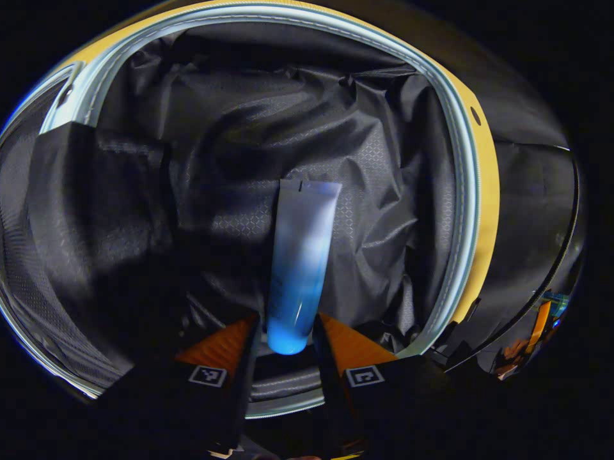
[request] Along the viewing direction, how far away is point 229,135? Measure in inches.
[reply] about 4.2 inches
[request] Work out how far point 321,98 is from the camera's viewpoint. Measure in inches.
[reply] about 4.8 inches
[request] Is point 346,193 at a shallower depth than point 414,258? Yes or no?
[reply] yes
